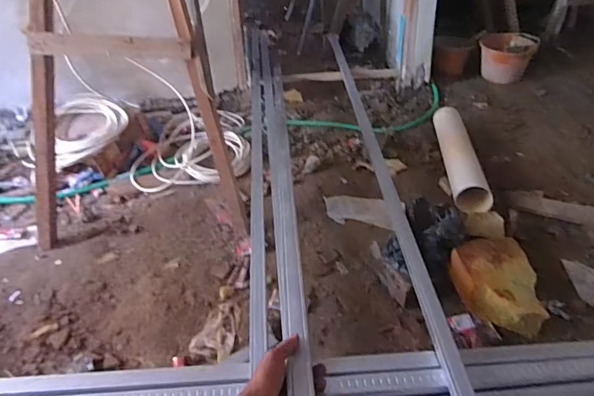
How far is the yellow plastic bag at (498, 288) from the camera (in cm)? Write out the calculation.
Opposite edges: (509, 237), (509, 332)
Physical span ≈ 24.7 cm
Apparent span = 332 − 237 = 95 px
Focal length ≈ 430 px
Distance from the camera = focal length × physical span ÷ apparent span = 430 × 24.7 ÷ 95 = 111.8 cm
